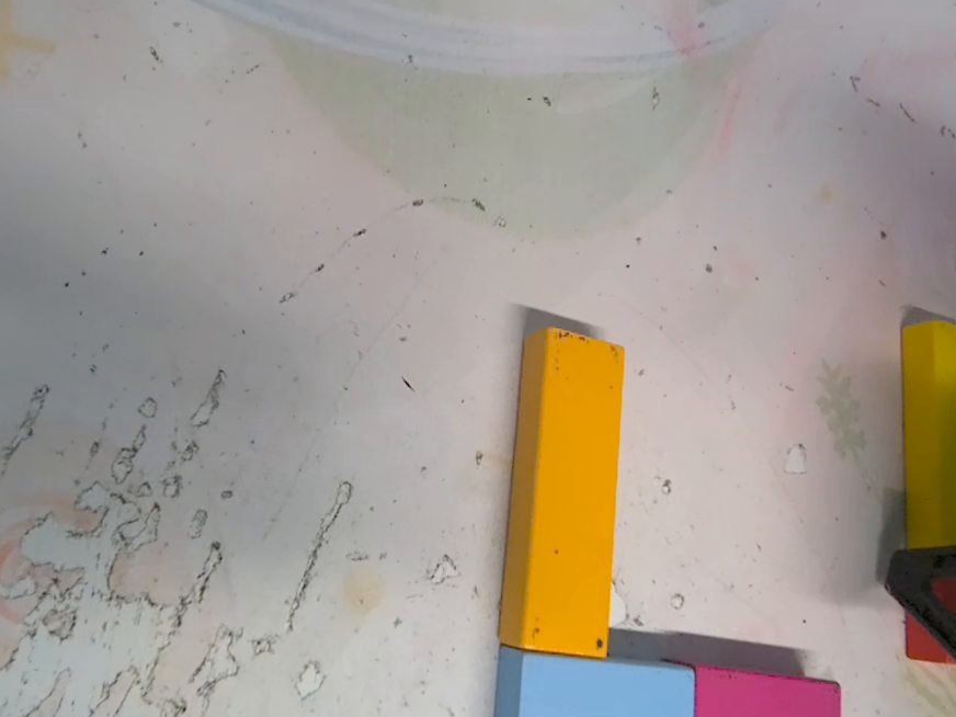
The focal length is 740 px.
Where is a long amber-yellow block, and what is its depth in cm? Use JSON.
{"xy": [566, 457], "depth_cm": 22.0}
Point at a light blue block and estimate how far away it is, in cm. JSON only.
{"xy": [595, 714], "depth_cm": 21.2}
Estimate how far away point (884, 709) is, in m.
0.268
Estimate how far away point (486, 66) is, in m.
0.247
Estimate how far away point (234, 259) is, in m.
0.209
